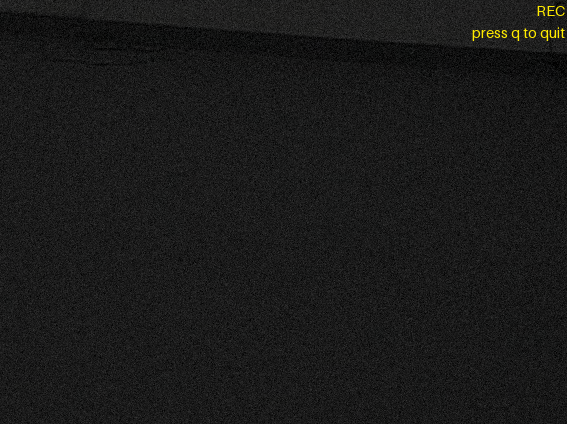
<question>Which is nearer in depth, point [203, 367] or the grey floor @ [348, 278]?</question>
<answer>point [203, 367]</answer>
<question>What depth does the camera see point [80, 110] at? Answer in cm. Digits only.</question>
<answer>334</answer>
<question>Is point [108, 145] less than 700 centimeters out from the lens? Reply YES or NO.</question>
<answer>YES</answer>
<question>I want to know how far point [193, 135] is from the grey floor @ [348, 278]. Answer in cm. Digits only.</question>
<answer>111</answer>
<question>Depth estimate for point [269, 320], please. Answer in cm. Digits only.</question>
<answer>197</answer>
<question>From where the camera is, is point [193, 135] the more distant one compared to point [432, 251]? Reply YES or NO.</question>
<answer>YES</answer>
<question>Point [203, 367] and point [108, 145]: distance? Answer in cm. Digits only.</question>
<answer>134</answer>
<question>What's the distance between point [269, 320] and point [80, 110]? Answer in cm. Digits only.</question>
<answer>162</answer>
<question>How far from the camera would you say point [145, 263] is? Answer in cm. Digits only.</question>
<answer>224</answer>
